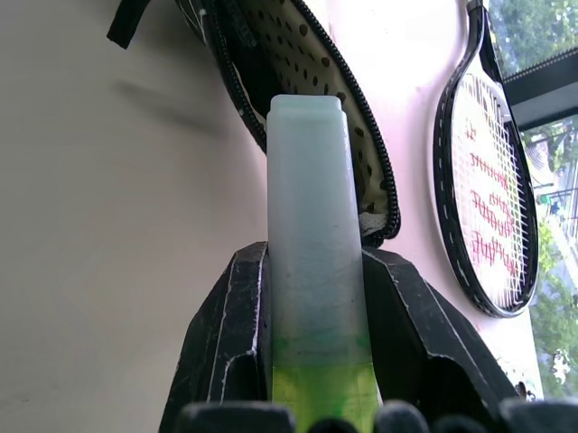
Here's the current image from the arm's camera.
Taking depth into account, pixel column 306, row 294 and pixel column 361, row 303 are 13 mm apart.
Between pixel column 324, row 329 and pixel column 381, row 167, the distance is 59 mm.
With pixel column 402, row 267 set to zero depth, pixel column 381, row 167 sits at 37 mm.
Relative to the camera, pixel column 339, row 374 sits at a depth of 77 mm.
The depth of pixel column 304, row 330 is 80 mm.
